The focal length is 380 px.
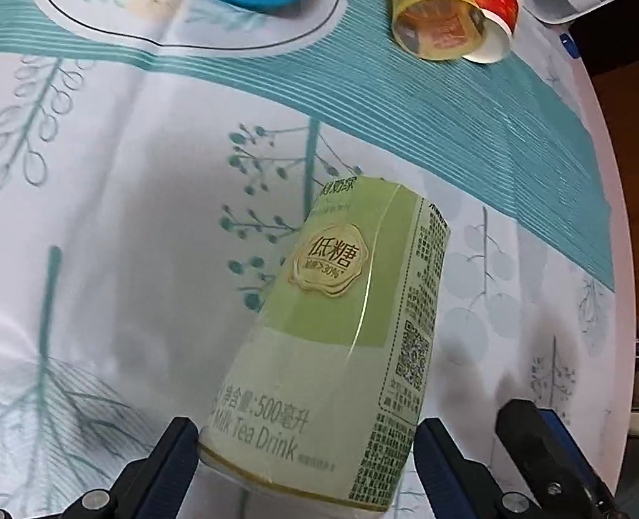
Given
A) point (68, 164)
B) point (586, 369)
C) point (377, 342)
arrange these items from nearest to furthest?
point (377, 342) → point (68, 164) → point (586, 369)

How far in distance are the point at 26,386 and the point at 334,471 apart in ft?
0.358

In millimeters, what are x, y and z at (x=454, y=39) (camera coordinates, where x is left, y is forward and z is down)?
(-96, 232, -162)

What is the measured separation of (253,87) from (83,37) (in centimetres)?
8.9

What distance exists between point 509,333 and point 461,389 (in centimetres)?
6.1

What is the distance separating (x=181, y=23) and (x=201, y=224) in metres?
0.111

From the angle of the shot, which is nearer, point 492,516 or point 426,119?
point 492,516

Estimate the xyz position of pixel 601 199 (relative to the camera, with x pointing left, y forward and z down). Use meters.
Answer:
(-0.351, 0.385, -0.093)

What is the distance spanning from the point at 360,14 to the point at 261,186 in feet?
0.523

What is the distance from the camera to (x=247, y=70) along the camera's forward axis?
0.559ft

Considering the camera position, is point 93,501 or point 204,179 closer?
point 93,501

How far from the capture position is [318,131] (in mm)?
183

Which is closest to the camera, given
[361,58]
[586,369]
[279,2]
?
[279,2]

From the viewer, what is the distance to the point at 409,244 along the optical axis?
0.117 metres

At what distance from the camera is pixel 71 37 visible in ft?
0.429

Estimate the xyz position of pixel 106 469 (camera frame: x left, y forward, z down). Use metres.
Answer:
(0.078, 0.108, 0.073)

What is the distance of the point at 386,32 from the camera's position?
230 mm

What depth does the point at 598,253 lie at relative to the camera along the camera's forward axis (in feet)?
1.128

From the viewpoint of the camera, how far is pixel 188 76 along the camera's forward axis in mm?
155

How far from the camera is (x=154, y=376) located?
0.125 meters

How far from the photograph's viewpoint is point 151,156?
141 mm

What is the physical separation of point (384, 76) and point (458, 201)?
0.292 ft

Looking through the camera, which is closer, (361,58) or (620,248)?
(361,58)
